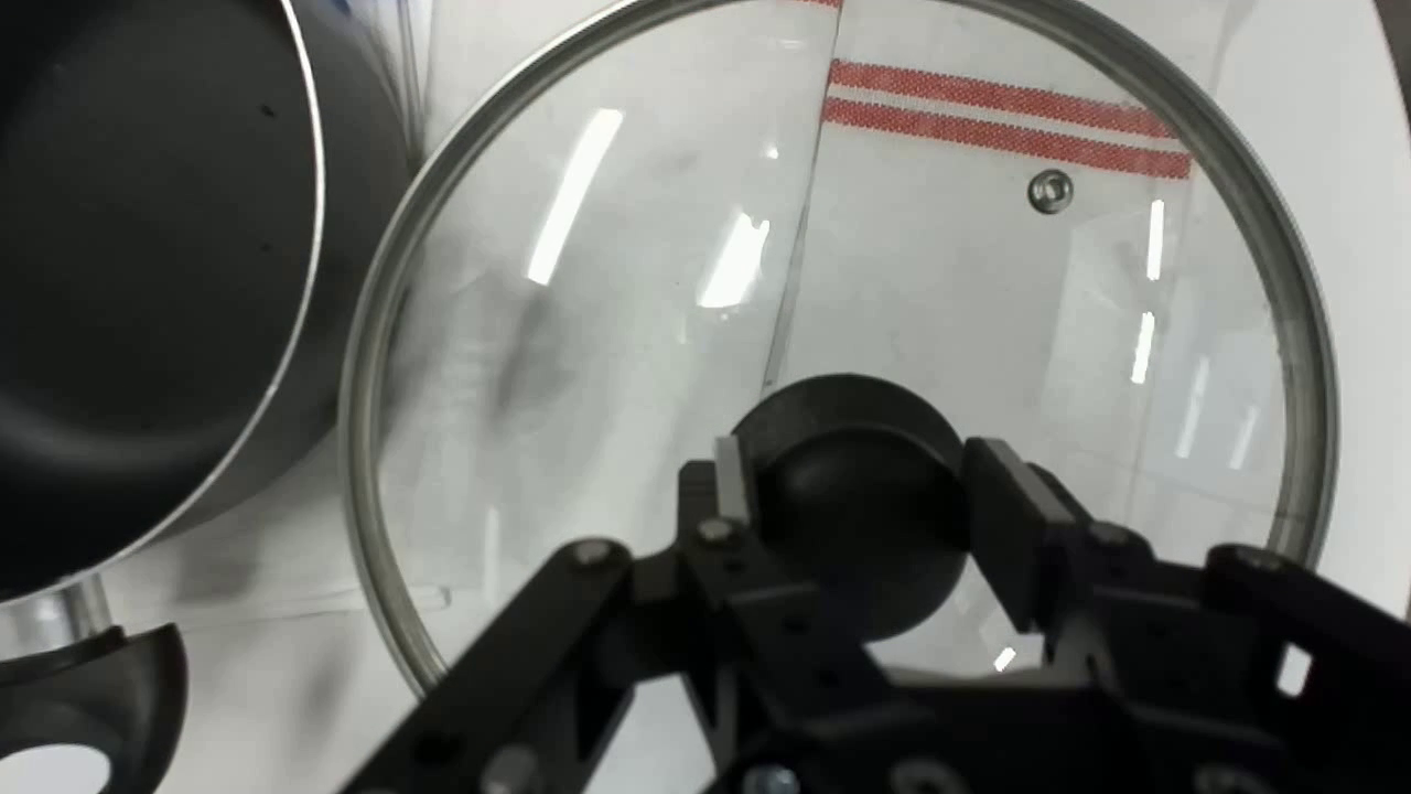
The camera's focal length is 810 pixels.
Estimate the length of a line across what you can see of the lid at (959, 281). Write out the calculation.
True size: about 23.9 cm
Edges: (345, 371), (1296, 233)
Size in pixels = sqrt((1296 - 345)^2 + (371 - 233)^2) = 961 px
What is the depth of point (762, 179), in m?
0.31
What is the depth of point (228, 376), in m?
0.32
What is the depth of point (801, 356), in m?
0.32
